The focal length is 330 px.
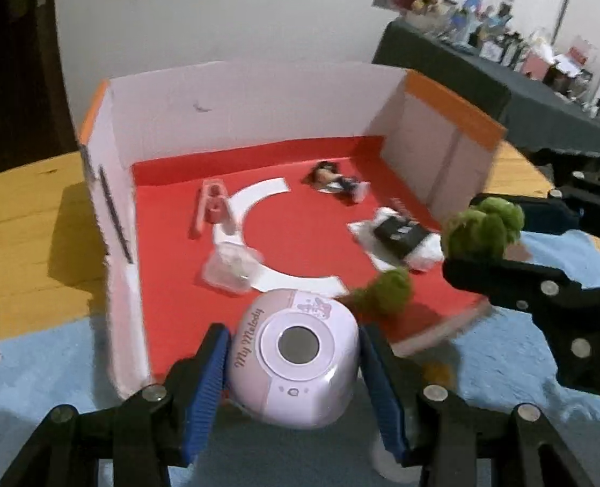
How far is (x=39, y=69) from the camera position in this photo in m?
0.575

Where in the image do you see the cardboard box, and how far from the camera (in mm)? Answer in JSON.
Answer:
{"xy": [240, 111], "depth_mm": 262}

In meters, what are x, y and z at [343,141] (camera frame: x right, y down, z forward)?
(0.044, -0.101, 0.315)

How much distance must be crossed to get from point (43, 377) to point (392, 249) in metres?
0.252

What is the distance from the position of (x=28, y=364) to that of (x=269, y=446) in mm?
158

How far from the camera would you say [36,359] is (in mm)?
149

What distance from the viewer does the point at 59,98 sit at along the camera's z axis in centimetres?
66.4

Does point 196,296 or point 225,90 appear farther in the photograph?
point 225,90

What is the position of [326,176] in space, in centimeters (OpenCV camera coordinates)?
(2.2, -5.7, 27.7)

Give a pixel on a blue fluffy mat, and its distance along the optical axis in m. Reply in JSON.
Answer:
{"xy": [26, 385], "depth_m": 0.136}

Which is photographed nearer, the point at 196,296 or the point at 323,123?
the point at 196,296

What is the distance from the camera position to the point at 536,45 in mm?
1189

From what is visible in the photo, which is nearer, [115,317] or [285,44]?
[115,317]

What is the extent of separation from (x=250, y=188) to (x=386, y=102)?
165 mm

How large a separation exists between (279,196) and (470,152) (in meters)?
0.163

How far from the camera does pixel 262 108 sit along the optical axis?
0.875ft

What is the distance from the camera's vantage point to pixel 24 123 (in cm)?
65.4

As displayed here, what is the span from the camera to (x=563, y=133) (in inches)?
35.84

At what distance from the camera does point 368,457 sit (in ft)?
0.493
